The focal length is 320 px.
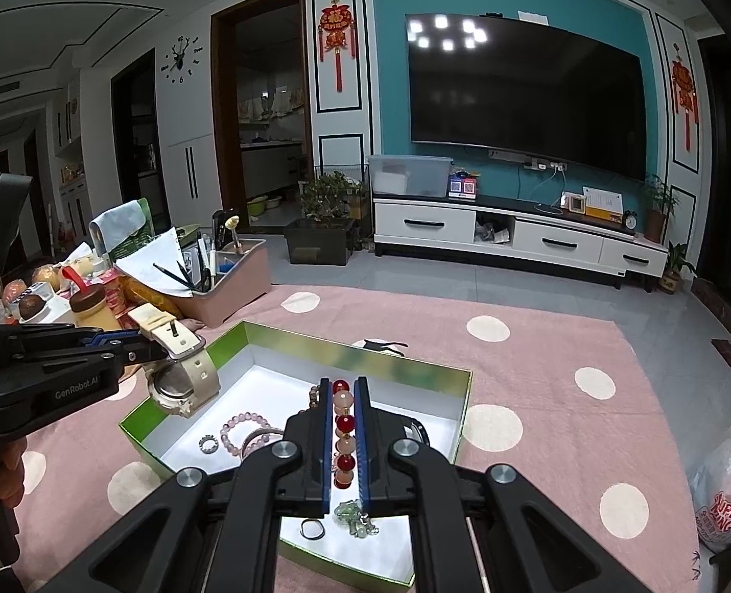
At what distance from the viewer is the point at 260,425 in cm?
30.9

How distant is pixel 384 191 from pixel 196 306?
1.506 meters

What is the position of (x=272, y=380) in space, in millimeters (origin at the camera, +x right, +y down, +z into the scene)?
(-116, 106, 375)

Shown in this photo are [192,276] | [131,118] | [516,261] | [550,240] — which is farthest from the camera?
[131,118]

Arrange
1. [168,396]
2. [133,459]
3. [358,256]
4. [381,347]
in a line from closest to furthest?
[168,396] < [133,459] < [381,347] < [358,256]

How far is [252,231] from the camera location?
2.649 metres

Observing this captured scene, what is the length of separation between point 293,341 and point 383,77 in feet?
6.651

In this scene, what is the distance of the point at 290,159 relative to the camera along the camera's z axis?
141.49 inches

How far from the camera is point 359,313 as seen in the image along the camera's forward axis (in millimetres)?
523

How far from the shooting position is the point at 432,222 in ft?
5.788

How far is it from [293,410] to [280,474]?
286mm

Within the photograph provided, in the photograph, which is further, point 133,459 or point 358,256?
point 358,256

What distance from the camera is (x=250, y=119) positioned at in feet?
11.573

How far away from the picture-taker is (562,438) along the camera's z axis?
27.4 centimetres

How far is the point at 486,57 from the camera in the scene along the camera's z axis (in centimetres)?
142.3

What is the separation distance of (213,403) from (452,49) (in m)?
2.157

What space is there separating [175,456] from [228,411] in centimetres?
8.7

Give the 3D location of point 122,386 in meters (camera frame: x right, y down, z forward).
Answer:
(-0.351, 0.128, 0.342)

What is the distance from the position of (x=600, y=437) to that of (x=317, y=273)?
164.2cm

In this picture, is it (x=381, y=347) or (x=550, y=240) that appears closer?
(x=381, y=347)

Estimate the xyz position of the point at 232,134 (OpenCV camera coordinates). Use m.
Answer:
(-1.149, -1.443, 2.335)

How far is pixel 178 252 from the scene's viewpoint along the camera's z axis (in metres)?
0.511

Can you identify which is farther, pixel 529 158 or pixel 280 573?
pixel 529 158
